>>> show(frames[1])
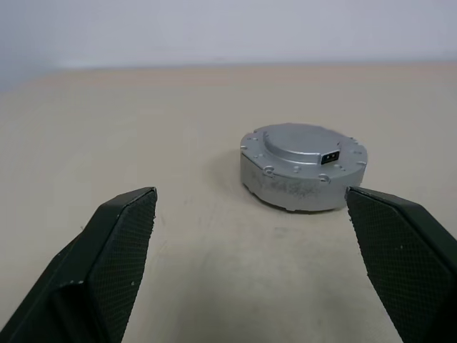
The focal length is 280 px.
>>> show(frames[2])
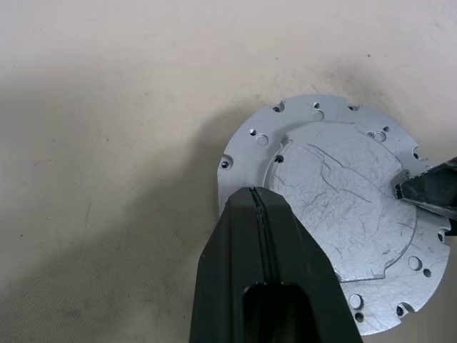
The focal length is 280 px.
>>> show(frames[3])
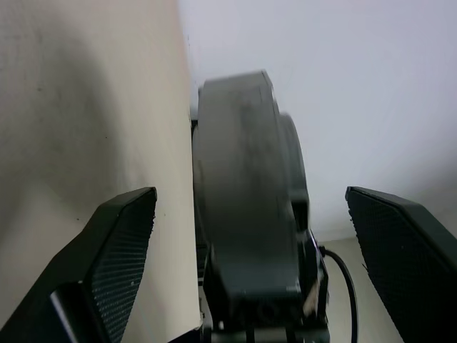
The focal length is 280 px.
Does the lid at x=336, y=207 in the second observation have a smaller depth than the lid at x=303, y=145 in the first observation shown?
Yes.
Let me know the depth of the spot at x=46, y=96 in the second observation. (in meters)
0.122 m.
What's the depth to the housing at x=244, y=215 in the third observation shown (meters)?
0.090 m.
